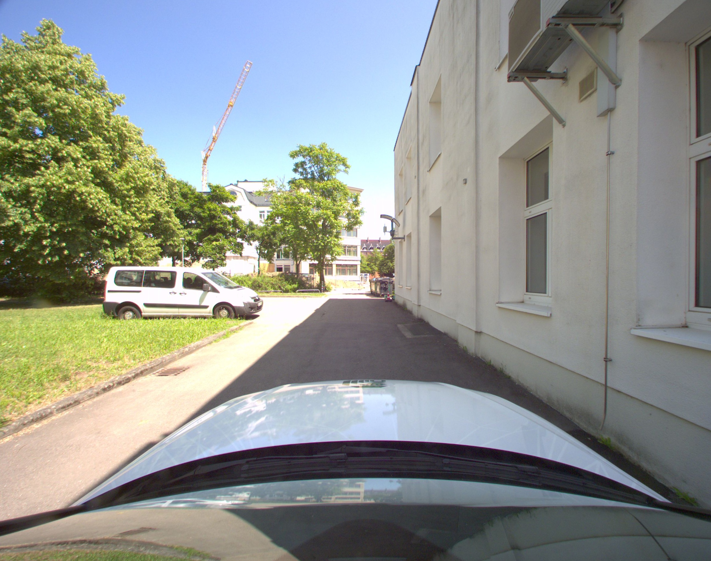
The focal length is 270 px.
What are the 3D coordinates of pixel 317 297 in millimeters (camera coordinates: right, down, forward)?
(-2989, 1323, 18679)

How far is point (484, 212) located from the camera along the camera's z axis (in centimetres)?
459

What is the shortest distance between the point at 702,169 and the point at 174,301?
11.4m

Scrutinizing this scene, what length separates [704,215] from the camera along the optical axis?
7.46ft

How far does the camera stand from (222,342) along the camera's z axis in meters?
6.19

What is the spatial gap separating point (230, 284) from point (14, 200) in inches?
416

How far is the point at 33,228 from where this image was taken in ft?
37.1

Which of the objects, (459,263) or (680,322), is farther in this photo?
(459,263)

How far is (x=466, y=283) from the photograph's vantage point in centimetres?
512

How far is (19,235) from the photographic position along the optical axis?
11.7 meters

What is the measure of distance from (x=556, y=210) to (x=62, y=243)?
18.1 meters

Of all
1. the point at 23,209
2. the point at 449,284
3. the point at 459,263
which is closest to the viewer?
the point at 459,263

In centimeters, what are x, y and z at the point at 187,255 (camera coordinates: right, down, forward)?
(-1740, -234, 2669)

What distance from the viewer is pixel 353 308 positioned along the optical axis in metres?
12.6

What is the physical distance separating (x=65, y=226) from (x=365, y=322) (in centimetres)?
1431

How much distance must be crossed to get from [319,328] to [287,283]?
1859 cm

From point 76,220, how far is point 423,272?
15.8 metres

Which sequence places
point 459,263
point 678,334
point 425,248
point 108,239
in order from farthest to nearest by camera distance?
point 108,239, point 425,248, point 459,263, point 678,334

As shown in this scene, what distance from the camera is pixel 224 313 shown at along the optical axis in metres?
9.05

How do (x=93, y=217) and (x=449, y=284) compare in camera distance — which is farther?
(x=93, y=217)

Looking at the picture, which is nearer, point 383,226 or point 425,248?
point 425,248

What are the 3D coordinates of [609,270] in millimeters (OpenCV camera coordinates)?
(2179, -72, 2332)

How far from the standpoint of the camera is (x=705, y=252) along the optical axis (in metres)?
2.27
